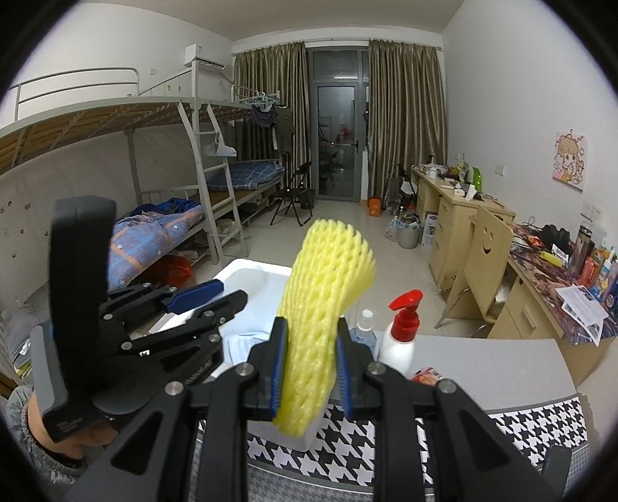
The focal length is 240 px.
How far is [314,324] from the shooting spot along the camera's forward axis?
107mm

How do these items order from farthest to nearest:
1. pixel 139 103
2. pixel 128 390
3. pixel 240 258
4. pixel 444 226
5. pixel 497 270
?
pixel 240 258 → pixel 444 226 → pixel 139 103 → pixel 497 270 → pixel 128 390

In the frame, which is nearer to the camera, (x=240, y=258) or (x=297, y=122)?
(x=240, y=258)

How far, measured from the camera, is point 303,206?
3336 millimetres

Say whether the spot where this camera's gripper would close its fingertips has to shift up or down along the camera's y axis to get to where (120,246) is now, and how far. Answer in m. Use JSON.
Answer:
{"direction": "up", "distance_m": 0.123}

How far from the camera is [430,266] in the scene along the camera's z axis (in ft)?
6.443

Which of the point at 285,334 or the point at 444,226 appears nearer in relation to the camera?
the point at 285,334

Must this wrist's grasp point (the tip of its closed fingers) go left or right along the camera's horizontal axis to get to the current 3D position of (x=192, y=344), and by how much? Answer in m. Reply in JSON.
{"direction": "left", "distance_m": 0.067}

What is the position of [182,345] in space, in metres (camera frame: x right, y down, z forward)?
(-0.071, 0.047, 0.114)

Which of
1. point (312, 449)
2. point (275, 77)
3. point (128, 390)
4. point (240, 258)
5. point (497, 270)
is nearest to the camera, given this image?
point (128, 390)

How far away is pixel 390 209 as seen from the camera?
3174mm

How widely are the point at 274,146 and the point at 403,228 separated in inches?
82.64

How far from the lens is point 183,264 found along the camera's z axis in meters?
1.671

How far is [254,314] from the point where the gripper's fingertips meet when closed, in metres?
0.234

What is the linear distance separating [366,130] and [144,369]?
3.799 metres

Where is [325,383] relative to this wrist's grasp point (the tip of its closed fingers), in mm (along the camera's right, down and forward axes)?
(6, 17, -33)

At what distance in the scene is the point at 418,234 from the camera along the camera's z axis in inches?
88.71

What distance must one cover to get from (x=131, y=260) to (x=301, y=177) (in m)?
2.667

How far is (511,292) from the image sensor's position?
660 mm

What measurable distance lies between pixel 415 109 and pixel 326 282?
3691 mm

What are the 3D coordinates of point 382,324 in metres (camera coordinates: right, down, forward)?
(0.471, 0.397, 1.449)

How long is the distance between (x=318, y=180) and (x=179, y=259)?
8.910ft

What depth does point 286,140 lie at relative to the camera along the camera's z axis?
315.2cm

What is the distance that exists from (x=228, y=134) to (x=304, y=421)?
411.8 centimetres

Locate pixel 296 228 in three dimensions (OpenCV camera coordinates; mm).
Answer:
(-155, -415, 2813)

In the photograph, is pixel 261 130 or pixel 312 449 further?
pixel 261 130

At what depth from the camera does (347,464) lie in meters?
0.212
